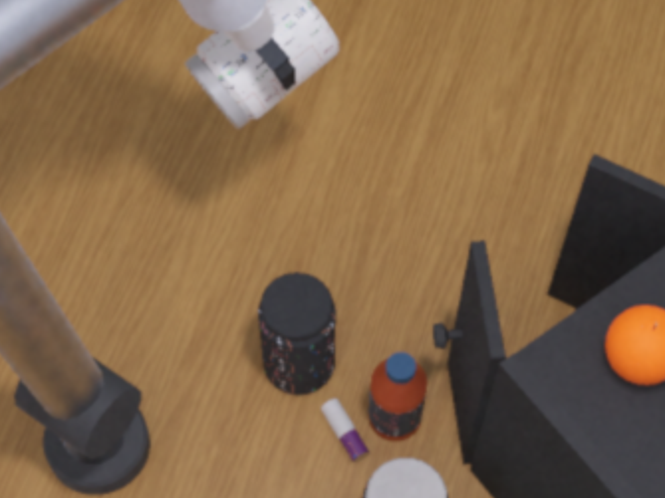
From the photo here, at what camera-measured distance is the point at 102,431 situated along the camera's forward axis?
1.295 metres

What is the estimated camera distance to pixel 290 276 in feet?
4.510

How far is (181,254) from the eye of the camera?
155.8 centimetres

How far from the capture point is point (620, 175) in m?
1.284

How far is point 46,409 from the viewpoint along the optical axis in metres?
1.270

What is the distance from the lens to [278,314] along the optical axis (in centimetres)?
135.4

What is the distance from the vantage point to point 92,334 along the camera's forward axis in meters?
1.508
